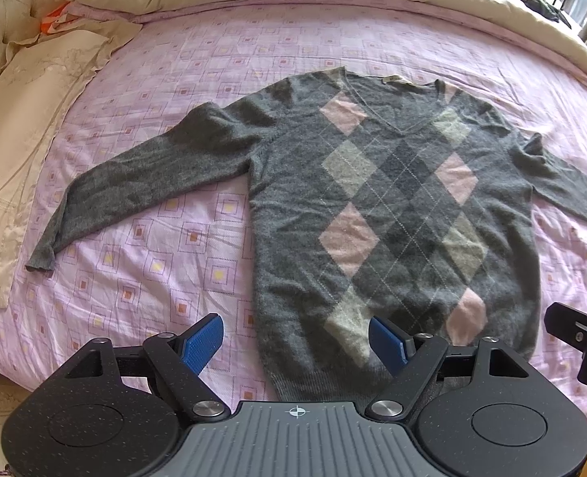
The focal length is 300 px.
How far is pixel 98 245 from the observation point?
1.141 feet

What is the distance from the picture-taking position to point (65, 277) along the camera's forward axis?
0.333m

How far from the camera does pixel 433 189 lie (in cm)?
35.3

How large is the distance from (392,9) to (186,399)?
2.695 ft

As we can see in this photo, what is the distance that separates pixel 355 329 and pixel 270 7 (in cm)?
70.5

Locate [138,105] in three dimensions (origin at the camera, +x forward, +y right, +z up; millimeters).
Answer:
(440, -269, 234)

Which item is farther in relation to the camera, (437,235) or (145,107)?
(145,107)

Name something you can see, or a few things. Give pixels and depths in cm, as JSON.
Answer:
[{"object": "small neck label", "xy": [389, 78], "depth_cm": 42.3}]

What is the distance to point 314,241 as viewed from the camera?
333mm

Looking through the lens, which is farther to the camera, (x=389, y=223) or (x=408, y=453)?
(x=389, y=223)

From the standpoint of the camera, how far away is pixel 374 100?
16.29 inches

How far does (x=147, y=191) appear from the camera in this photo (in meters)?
0.366

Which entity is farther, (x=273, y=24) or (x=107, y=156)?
(x=273, y=24)

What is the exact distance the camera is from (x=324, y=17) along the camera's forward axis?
20.94 inches

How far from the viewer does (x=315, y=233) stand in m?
0.336

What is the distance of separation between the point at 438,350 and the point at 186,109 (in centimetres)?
46.4

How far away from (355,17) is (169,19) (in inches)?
18.21

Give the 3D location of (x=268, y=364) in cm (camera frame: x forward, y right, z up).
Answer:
(29.3, -2.6, -13.0)
